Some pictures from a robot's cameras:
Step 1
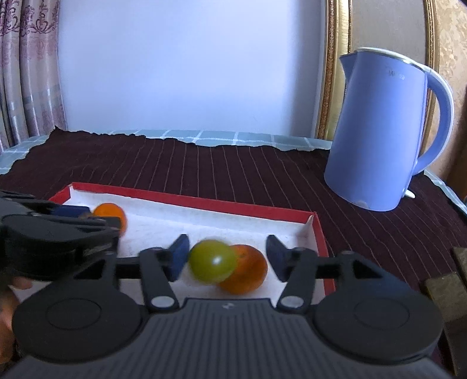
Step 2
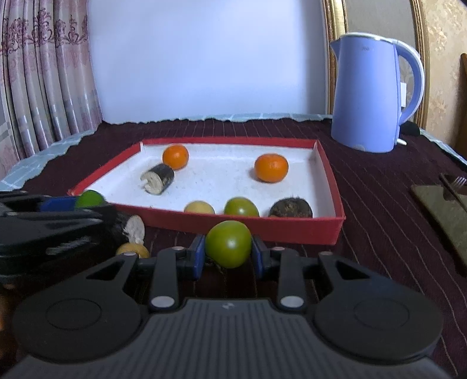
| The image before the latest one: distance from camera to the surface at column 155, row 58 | 27.0 inches. |
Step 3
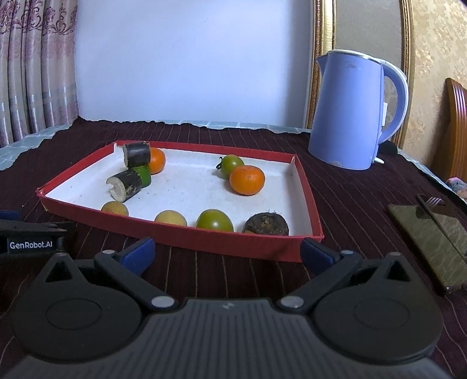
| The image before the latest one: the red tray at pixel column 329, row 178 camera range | 9.4 inches. |
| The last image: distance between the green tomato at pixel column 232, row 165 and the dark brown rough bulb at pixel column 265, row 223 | 4.9 inches. |
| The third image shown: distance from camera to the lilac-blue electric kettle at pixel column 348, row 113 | 14.1 inches. |
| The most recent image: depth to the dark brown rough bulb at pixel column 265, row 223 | 7.8 inches. |
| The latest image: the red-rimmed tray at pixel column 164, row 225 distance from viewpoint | 6.9 inches. |
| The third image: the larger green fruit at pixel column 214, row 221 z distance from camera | 7.4 inches. |
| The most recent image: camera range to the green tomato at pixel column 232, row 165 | 11.8 inches. |
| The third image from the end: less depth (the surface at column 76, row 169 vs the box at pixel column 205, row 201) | The box at pixel column 205, row 201. |
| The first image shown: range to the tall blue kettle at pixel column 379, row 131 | 9.7 inches. |
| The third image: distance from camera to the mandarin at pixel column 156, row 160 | 12.2 inches. |
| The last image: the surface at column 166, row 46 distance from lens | 30.6 inches. |
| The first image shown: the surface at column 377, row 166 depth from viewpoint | 10.4 inches. |
